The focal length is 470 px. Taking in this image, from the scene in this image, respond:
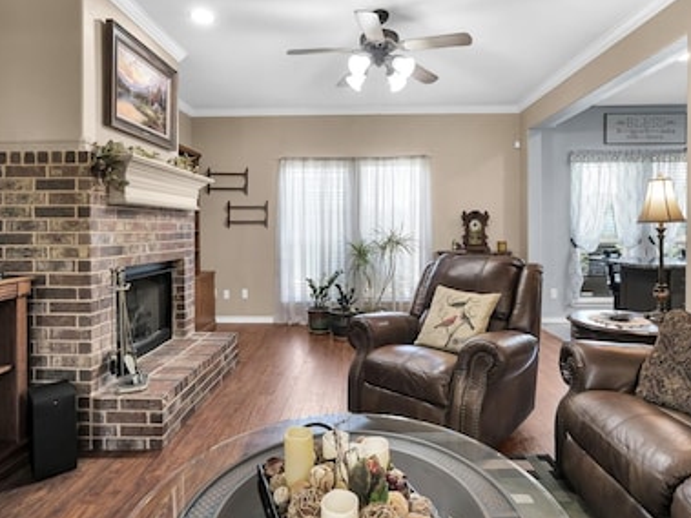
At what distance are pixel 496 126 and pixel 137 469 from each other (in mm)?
4803

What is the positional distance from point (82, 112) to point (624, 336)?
123 inches

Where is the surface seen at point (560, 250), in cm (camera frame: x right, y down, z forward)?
(253, -13, 560)

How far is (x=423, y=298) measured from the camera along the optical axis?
10.5 ft

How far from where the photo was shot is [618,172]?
18.6 ft

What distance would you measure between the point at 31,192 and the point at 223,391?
1789mm

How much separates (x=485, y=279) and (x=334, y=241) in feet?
8.85

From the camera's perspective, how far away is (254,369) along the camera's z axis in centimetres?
390

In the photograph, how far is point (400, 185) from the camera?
5.40m

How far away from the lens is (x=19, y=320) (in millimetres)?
2352

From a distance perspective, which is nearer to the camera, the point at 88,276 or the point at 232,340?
the point at 88,276

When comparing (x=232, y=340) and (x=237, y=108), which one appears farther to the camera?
(x=237, y=108)

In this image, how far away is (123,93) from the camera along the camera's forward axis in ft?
8.99

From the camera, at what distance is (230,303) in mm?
5590

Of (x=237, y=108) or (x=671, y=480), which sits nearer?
(x=671, y=480)

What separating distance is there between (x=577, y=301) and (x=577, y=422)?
4.17 m

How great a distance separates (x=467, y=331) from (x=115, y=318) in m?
2.01

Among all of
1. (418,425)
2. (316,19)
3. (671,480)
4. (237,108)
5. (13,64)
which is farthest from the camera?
(237,108)

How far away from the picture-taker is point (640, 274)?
4436mm

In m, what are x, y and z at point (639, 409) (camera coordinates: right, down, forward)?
(1.08, 0.54, 1.81)

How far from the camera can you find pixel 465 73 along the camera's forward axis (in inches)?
165

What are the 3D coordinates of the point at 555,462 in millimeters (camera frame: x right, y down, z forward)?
(979, 934, 2331)

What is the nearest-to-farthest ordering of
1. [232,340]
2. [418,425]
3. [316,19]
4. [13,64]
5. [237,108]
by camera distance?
[418,425] → [13,64] → [316,19] → [232,340] → [237,108]
